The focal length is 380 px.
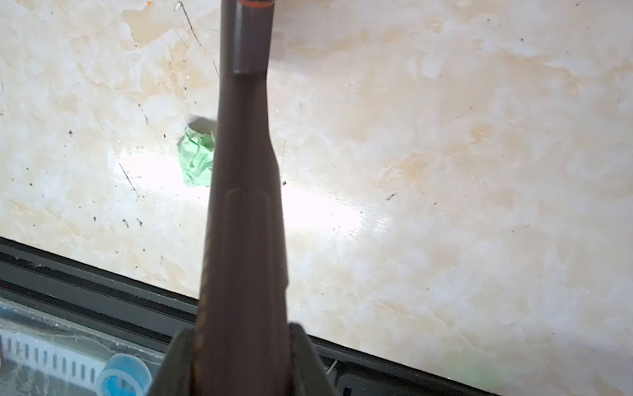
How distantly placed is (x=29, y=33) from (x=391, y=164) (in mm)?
312

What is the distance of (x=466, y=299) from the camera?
13.23 inches

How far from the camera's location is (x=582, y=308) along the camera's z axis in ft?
1.101

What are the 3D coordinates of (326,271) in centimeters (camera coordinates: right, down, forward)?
(0.4, 5.4, 33.2)

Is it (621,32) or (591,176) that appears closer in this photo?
(621,32)

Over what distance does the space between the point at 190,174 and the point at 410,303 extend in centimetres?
20.1

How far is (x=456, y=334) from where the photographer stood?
348 mm

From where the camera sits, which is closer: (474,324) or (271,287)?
(271,287)

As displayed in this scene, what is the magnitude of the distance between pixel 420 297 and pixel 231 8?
280 millimetres

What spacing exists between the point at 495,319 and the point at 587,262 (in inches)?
2.87

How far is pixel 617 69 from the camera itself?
0.275 meters

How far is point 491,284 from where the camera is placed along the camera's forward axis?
331mm

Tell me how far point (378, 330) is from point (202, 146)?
0.204 m

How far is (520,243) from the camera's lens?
318mm

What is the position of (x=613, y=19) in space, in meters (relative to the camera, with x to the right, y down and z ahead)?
(0.181, -0.107, 0.264)

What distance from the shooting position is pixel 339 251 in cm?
32.5

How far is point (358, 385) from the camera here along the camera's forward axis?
361 millimetres

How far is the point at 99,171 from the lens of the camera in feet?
0.995

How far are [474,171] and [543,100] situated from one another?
0.198 feet

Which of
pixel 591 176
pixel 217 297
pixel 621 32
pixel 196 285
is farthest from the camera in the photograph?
pixel 196 285

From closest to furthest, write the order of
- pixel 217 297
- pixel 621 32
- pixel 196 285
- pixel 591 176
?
pixel 217 297, pixel 621 32, pixel 591 176, pixel 196 285

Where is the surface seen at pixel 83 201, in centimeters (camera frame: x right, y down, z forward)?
(-21.2, 0.5, 31.4)

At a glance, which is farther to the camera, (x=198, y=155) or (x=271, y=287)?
(x=198, y=155)
